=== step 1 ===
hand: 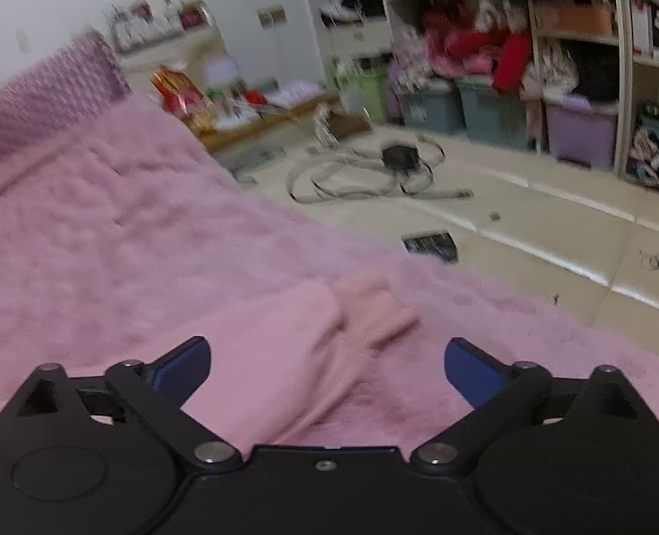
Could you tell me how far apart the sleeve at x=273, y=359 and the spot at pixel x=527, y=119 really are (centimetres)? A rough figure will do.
143
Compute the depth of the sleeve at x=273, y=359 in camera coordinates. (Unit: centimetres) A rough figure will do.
24
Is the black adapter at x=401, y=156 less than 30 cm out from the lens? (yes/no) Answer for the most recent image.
No.
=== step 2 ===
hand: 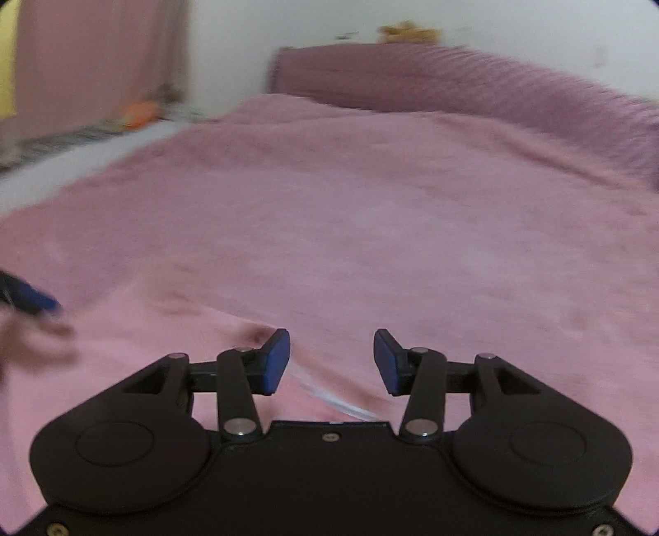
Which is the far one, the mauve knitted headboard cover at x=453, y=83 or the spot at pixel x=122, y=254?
mauve knitted headboard cover at x=453, y=83
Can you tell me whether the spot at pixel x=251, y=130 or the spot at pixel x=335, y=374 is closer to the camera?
spot at pixel x=335, y=374
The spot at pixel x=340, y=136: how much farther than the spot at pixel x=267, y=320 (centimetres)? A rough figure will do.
54
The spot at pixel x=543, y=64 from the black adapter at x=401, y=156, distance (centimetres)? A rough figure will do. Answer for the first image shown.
96
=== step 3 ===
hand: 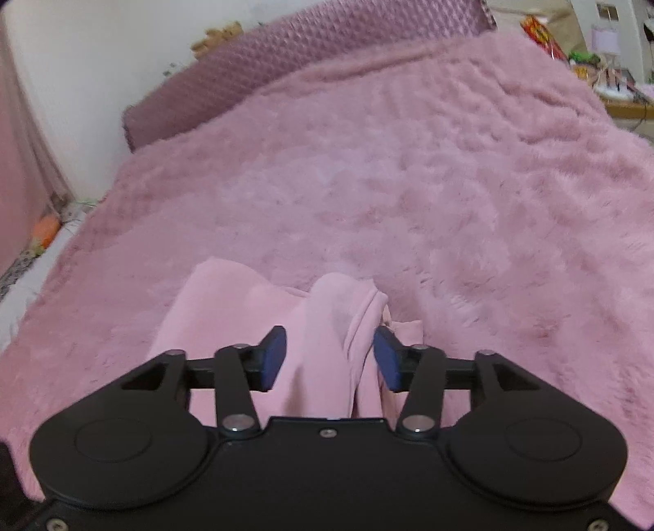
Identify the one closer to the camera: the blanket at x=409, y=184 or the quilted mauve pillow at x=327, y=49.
blanket
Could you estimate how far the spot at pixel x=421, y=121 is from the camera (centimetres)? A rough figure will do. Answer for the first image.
160
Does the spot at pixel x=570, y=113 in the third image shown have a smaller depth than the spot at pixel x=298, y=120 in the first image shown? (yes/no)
Yes.
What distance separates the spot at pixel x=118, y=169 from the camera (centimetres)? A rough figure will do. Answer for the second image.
81
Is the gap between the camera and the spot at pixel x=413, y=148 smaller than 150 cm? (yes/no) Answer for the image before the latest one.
Yes.
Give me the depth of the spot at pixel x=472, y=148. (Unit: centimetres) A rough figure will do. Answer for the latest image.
43
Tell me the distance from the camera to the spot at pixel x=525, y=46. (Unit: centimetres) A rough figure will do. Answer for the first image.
104
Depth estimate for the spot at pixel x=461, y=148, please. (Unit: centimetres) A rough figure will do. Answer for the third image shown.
44
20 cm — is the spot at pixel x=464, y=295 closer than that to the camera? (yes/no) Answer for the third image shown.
No.
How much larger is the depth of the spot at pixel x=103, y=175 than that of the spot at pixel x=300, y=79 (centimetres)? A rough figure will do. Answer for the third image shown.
23
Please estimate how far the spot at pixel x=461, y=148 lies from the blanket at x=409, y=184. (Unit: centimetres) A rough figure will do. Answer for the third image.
13
